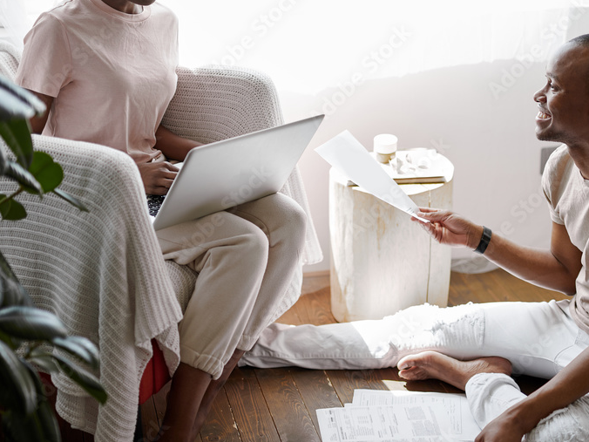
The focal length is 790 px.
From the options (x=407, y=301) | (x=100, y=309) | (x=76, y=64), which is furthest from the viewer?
(x=407, y=301)

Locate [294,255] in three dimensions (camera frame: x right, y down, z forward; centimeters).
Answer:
(0, 7, 170)

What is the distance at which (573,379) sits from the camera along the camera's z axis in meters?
1.57

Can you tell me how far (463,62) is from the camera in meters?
2.46

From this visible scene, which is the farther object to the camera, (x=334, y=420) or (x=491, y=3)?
(x=491, y=3)

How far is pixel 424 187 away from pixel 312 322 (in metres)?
0.52

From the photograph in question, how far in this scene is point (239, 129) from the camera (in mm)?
1932

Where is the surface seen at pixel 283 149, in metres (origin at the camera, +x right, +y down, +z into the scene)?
(-0.02, -0.15, 1.62)

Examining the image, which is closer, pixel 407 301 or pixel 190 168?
pixel 190 168

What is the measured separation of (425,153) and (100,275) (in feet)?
4.11

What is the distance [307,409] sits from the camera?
1.88 m

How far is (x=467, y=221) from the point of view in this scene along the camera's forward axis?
1906mm

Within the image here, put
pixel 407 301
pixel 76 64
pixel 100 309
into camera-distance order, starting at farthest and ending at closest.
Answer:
pixel 407 301 > pixel 76 64 > pixel 100 309

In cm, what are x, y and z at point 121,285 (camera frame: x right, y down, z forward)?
(-30, 11, 136)

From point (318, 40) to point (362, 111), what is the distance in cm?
27

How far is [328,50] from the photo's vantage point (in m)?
2.36

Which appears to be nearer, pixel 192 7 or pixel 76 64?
pixel 76 64

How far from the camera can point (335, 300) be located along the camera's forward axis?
2319 mm

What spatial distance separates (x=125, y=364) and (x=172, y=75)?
766 millimetres

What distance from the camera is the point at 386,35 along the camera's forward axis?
2384mm

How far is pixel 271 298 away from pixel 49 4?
112 centimetres

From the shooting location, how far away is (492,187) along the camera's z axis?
8.66 ft

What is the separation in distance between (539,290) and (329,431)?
38.7 inches
